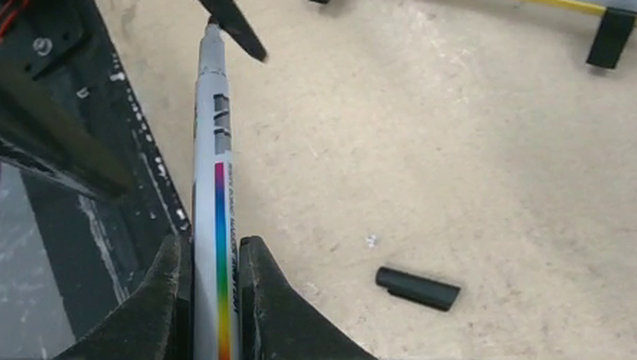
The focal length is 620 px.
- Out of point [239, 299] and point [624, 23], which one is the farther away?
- Point [624, 23].
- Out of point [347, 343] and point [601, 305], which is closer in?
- Point [347, 343].
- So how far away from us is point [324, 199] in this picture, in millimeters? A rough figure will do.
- 359 millimeters.
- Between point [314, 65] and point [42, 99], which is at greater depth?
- Point [314, 65].
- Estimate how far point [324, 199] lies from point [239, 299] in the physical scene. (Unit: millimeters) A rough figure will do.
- 253 millimeters.
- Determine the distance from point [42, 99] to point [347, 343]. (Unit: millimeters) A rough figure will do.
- 129 millimeters.
